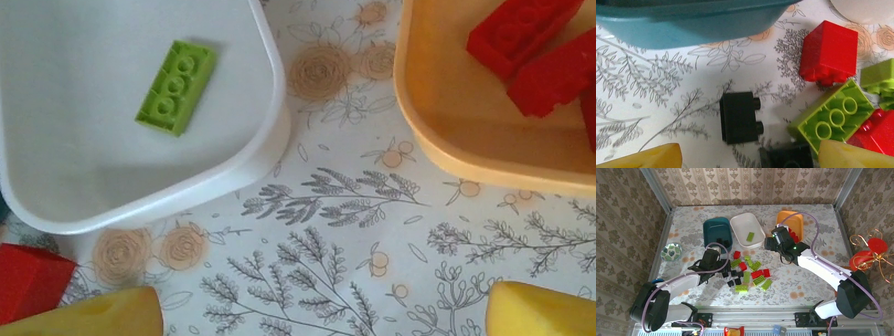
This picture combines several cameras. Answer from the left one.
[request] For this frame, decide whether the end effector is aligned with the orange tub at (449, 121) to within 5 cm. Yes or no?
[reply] No
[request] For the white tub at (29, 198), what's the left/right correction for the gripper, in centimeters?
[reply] 15.5 cm left
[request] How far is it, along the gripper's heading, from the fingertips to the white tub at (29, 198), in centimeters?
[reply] Approx. 12.5 cm
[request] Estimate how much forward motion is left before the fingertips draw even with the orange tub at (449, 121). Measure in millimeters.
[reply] Approx. 172 mm
